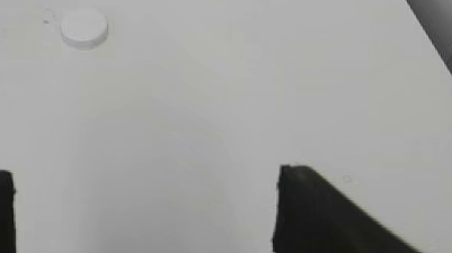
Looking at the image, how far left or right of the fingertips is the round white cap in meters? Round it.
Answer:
0.05 to the left
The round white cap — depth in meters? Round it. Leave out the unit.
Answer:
0.47
